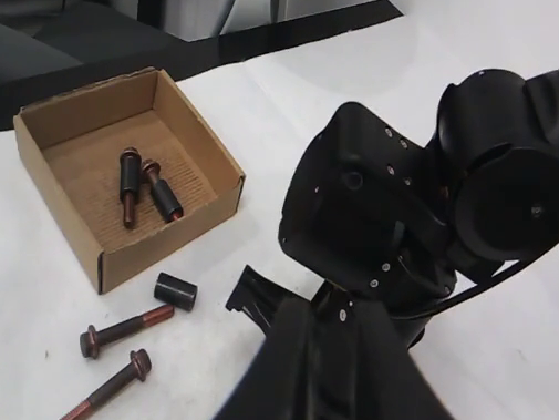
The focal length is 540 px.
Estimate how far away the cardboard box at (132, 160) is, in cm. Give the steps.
Real span ≈ 14.8 cm
Endpoints: (50, 210), (202, 118)
Span in the image = √((202 - 50)² + (210 - 118)²) = 178 px
Depth = focal length × real span / span in the image = 540 × 14.8 / 178 = 44.9 cm
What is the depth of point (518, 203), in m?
0.257
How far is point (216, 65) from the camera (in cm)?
64.4
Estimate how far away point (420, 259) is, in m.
0.295
